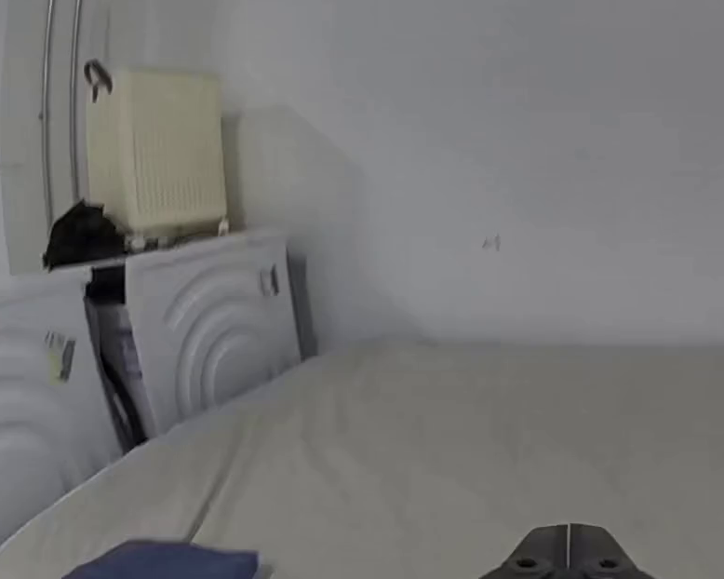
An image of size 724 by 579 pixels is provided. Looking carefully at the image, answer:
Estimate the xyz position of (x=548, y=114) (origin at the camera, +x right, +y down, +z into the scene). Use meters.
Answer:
(0.437, -0.437, 1.203)

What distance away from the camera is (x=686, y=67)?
993mm

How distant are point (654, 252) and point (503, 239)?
0.389 meters

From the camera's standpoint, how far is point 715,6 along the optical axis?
3.028ft

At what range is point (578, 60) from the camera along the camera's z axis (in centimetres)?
113.6

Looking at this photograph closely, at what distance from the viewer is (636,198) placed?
1.117 m

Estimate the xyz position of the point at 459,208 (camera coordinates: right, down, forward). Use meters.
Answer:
(0.252, -0.217, 1.385)

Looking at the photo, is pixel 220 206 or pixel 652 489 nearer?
pixel 652 489

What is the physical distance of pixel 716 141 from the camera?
3.230 feet

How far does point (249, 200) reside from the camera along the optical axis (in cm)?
182.3

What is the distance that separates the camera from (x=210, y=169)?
5.334 feet

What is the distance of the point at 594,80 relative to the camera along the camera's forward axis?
1.124 meters

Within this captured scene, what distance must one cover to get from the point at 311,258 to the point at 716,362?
47.93 inches

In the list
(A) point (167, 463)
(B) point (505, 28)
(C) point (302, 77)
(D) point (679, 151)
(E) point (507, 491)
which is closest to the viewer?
(E) point (507, 491)

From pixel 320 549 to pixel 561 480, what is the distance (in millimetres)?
317

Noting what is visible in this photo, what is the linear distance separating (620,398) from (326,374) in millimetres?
667

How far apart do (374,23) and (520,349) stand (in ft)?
3.300

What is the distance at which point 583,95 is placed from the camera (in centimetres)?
114.6

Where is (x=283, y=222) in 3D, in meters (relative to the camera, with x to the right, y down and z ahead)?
(-0.263, -0.215, 1.749)

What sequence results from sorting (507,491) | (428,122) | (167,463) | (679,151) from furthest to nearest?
(428,122) > (679,151) > (167,463) > (507,491)

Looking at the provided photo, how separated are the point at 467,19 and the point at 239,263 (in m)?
0.871

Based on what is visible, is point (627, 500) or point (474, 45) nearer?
point (627, 500)

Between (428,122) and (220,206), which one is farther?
(220,206)
